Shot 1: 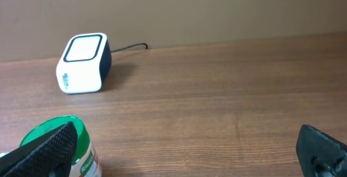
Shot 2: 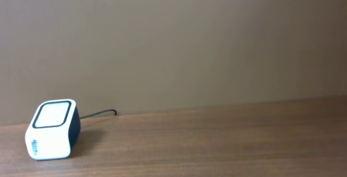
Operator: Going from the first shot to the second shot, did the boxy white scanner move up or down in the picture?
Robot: Down.
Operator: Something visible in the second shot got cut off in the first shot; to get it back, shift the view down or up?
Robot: Up.
